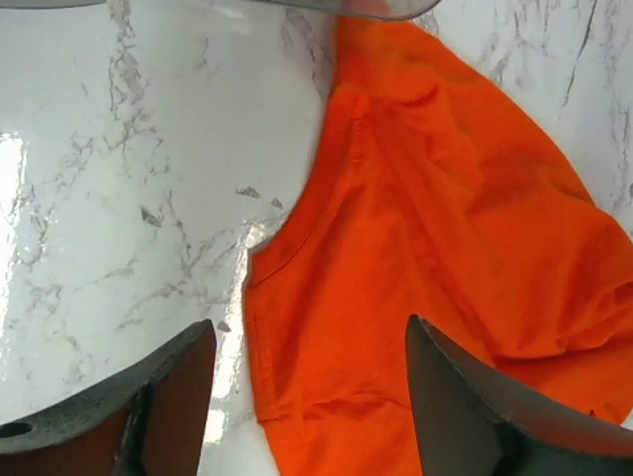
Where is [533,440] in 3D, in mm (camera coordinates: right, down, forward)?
(28, 26, 66)

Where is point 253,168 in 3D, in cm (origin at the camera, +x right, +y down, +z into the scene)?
(-4.0, -4.4, 33.4)

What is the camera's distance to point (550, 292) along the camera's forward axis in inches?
16.11

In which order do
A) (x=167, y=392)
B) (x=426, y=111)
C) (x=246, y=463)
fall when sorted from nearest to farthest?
1. (x=167, y=392)
2. (x=426, y=111)
3. (x=246, y=463)

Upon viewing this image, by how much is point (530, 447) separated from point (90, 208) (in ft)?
0.946

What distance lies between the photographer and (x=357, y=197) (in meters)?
0.350

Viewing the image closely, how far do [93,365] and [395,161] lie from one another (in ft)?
0.777

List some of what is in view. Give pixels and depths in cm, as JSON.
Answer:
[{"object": "orange shirt", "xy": [309, 386], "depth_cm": 34.2}]

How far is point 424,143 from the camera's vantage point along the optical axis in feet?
1.164

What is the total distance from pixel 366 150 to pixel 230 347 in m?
0.162

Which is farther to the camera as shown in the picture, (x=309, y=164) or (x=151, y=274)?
(x=309, y=164)

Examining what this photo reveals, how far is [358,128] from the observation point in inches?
13.48

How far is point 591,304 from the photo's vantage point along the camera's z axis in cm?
41.2

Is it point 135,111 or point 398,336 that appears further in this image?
point 398,336

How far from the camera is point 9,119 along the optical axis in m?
0.277

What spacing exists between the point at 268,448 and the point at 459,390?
31.9cm

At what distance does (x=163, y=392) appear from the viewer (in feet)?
0.317

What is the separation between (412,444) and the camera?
1.308ft
